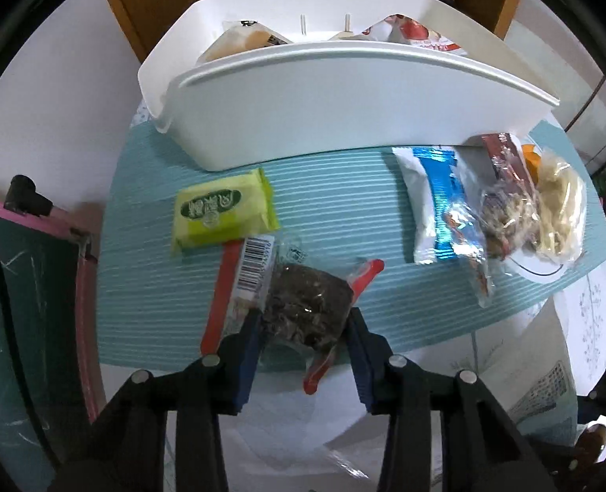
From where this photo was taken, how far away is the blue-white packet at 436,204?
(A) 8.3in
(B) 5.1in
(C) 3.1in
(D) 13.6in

(B)

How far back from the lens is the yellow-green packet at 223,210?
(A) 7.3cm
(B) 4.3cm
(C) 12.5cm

(C)

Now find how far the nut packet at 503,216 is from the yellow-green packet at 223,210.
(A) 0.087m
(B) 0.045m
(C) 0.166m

(C)

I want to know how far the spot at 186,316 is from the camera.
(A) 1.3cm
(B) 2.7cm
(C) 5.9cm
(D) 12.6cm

(D)

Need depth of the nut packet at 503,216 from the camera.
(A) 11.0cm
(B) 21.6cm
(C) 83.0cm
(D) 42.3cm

(A)

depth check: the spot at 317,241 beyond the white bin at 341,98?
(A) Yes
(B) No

(A)

